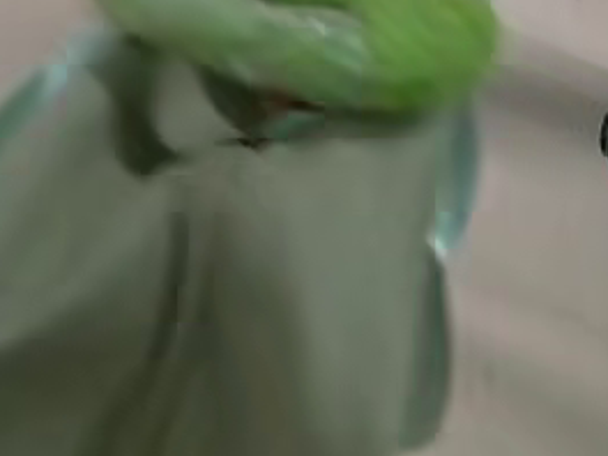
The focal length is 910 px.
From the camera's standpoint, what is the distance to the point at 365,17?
176 millimetres

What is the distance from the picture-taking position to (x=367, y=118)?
181 millimetres

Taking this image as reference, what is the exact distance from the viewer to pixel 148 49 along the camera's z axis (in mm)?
180

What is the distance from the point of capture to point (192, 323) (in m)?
0.180

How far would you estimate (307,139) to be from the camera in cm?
18.0

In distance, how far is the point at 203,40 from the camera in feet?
0.554

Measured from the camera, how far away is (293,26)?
6.69 inches

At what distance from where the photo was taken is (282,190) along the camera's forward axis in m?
0.176
